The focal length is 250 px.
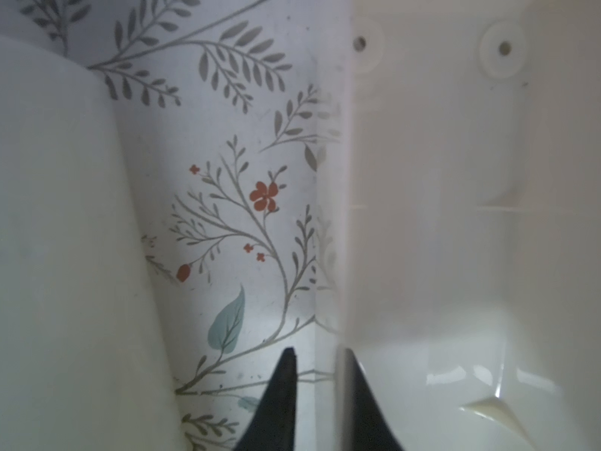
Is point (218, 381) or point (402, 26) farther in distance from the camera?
point (218, 381)

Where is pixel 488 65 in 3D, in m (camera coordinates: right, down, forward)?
(0.073, -0.058, 0.091)

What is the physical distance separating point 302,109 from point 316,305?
0.265 ft

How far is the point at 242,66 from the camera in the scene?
10.6cm

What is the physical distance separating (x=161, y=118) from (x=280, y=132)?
5.2cm

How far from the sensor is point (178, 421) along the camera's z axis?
0.433 ft

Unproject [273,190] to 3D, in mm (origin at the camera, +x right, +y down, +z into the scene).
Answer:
(-12, -14, 112)

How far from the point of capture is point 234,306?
121 mm

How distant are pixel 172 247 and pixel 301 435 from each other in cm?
10.5

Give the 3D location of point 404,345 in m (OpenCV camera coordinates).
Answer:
(0.048, 0.052, 0.114)

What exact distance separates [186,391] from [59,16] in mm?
167

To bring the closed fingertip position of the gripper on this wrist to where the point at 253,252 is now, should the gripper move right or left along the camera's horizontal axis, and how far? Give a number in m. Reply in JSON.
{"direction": "left", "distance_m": 0.028}

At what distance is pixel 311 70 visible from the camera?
10.3 centimetres

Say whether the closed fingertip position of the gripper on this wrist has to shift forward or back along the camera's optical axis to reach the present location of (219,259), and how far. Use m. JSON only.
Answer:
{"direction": "forward", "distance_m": 0.023}

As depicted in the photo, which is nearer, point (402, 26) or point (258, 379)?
point (402, 26)

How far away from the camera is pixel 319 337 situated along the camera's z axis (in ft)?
0.39

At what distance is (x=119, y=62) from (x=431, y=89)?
0.13m

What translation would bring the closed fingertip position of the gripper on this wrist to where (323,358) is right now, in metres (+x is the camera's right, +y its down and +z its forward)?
(0.004, 0.009, 0.024)

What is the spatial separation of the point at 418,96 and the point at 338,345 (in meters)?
0.11

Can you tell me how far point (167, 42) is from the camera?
0.358 feet

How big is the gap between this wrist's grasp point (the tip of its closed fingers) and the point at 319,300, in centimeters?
2.7

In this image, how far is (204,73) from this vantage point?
0.357ft

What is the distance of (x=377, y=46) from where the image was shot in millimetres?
100

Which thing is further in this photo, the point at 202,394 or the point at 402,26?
the point at 202,394

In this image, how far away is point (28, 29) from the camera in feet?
0.38
